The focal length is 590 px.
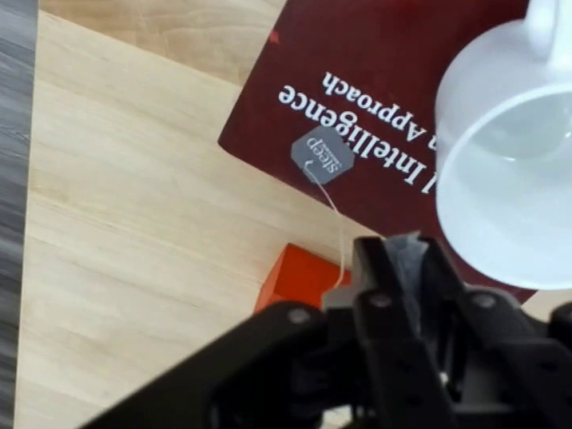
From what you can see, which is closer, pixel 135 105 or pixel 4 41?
pixel 135 105

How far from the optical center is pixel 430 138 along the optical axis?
0.284 m

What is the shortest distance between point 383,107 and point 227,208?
0.138 metres

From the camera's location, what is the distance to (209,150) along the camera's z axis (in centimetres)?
35.6

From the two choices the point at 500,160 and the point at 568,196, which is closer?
the point at 568,196

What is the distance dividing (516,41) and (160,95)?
0.202 m

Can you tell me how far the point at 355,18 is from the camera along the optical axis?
0.260m

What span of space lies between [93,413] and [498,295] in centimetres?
48.4

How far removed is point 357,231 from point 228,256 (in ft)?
0.301

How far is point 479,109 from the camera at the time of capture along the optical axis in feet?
0.619

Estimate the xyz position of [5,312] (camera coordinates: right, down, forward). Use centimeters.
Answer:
(-91.4, 32.0, 191.9)

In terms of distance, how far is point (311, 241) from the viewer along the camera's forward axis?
1.247 feet

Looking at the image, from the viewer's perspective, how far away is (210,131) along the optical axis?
349mm

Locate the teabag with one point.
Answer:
(407, 264)

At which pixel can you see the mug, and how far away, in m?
(566, 192), 0.242 m

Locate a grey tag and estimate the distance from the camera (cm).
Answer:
(323,155), 29.9 cm

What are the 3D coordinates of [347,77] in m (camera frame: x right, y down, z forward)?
(0.029, -0.064, 0.275)

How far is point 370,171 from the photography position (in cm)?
29.9

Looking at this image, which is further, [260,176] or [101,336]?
[101,336]

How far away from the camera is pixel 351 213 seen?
0.315m
